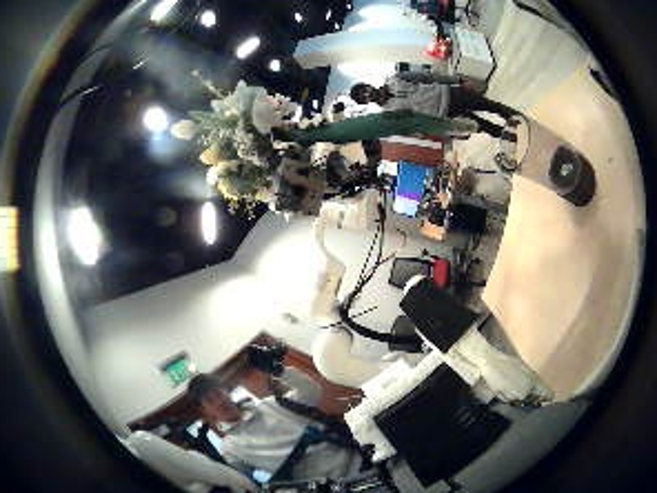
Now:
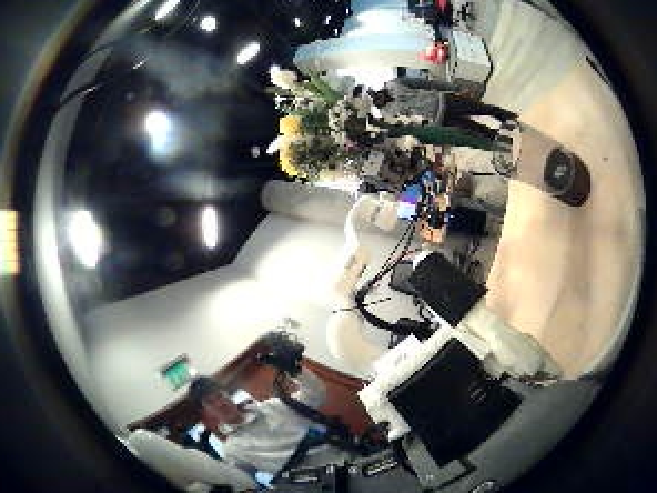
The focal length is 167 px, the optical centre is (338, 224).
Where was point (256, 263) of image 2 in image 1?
[256, 259]
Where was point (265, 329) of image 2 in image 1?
[262, 326]
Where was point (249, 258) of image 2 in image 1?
[249, 255]
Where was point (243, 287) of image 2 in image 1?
[242, 284]
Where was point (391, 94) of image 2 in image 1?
[391, 89]
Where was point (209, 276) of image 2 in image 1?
[209, 273]
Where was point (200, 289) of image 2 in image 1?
[200, 286]
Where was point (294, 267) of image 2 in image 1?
[294, 264]
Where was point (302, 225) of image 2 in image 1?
[302, 222]
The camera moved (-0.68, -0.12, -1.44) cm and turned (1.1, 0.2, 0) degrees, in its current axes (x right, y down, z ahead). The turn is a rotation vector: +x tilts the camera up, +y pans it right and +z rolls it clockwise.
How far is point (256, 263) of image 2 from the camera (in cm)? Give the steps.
Same point in image 1: (256, 259)
Lens distortion: too large to triangulate
Depth by eye ≈ 260.7 cm
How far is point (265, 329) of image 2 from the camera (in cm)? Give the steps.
Same point in image 1: (262, 326)
Lens distortion: too large to triangulate
Depth by eye ≈ 157.3 cm
